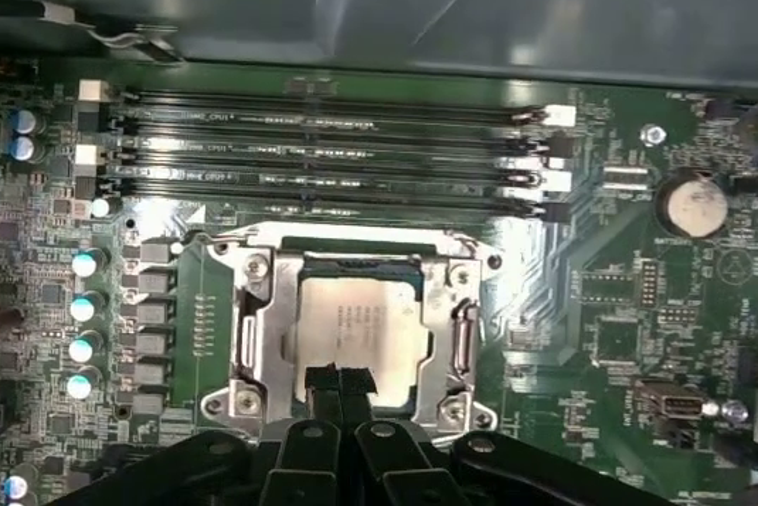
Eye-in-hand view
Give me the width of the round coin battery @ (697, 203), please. 2.4 centimetres
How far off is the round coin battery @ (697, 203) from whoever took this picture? 18.9 centimetres
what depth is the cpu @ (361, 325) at 18.9 centimetres
